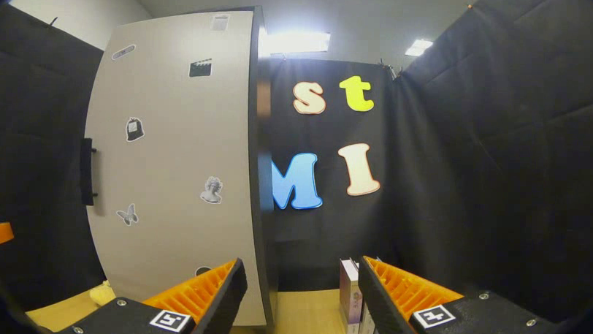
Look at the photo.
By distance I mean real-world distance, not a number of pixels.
Query: Distance of point [326, 29] relative to point [326, 9]? Roughly is fine.
Result: 34 centimetres
Query: i need the depth for point [345, 128]
Roughly is fine.
Result: 114 centimetres
Query: For this image, is the camera closer to point [311, 266] or not, when compared with point [282, 305]?
Result: Nope
Query: When you look at this picture and think about how far things are from the camera, which would you say is nearer, point [326, 29] or point [326, 9]?
Result: Point [326, 9]
Query: Tell me the distance from the viewpoint to point [433, 196]. Roughly is fine.
Result: 84 centimetres
